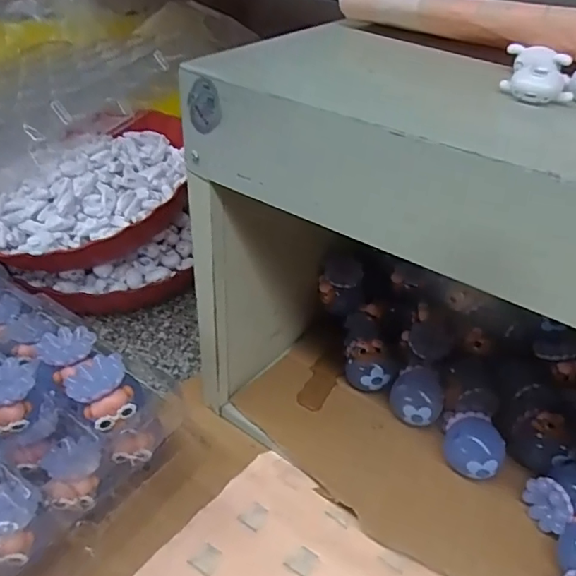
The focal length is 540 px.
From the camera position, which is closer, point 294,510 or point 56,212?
point 294,510

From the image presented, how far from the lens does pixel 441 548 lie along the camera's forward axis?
36.3 centimetres

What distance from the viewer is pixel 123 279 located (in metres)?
0.528

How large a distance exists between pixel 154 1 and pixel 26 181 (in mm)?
793

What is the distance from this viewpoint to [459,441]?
393mm

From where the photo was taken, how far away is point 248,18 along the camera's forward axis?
2.125 metres

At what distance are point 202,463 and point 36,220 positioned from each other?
25.5cm

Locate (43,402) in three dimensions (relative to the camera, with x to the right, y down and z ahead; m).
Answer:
(-0.164, 0.077, 0.365)

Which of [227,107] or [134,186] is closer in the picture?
[227,107]

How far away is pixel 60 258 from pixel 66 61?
30.5cm

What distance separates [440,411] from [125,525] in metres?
0.243

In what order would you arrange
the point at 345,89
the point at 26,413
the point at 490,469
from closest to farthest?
the point at 345,89 → the point at 26,413 → the point at 490,469

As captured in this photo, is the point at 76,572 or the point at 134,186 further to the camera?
the point at 134,186

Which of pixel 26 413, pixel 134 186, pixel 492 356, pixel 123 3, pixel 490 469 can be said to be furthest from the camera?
pixel 123 3

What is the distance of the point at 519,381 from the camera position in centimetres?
43.6

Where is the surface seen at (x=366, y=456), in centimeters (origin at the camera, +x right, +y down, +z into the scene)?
(6.0, 12.9, 41.7)

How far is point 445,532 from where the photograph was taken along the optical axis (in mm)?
370

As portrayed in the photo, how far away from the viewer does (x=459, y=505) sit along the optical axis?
0.382 metres

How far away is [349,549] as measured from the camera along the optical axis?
36.5 centimetres

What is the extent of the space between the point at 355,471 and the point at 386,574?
0.075 meters

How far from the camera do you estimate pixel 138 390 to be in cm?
36.5

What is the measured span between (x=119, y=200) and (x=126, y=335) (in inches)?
5.28

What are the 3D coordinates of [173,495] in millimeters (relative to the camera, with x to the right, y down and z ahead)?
(-83, 151, 396)
